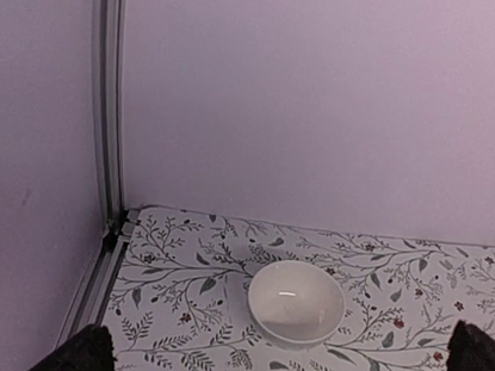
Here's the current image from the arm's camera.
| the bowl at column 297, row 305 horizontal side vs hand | Right. |
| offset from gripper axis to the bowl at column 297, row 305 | 22 millimetres right / 303 millimetres down. |
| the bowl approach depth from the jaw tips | 289 millimetres. |
